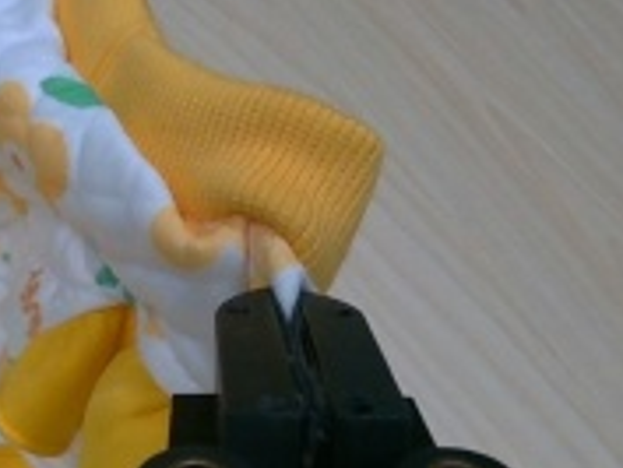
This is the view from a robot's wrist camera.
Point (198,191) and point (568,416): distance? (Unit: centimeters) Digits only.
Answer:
19.4
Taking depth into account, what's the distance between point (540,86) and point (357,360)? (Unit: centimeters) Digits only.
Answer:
28.6
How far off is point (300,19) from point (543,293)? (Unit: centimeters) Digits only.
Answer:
14.9
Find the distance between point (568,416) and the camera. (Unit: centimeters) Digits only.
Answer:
26.9
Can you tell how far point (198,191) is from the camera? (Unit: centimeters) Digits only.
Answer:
12.1
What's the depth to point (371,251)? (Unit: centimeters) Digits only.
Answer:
28.1
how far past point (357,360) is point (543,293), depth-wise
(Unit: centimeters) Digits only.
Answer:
20.4
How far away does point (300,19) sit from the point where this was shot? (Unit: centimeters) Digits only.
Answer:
33.2
